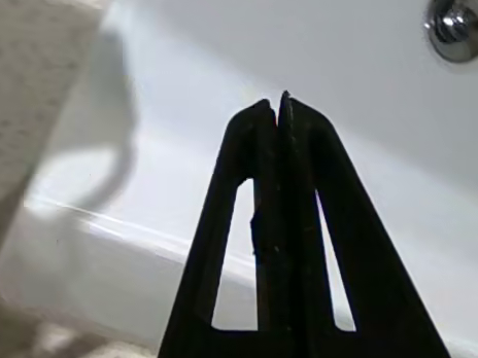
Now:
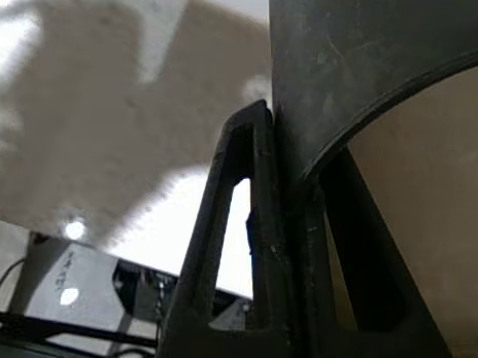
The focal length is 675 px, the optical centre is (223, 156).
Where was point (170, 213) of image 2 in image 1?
out of view
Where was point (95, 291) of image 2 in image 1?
out of view
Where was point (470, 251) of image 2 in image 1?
out of view
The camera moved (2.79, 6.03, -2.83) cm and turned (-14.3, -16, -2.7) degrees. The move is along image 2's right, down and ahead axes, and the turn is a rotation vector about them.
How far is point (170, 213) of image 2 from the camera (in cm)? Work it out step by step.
Same point in image 1: out of view, so can't triangulate
Depth: about 31.4 cm
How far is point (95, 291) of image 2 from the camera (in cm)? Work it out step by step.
Same point in image 1: out of view, so can't triangulate
Depth: about 107.2 cm
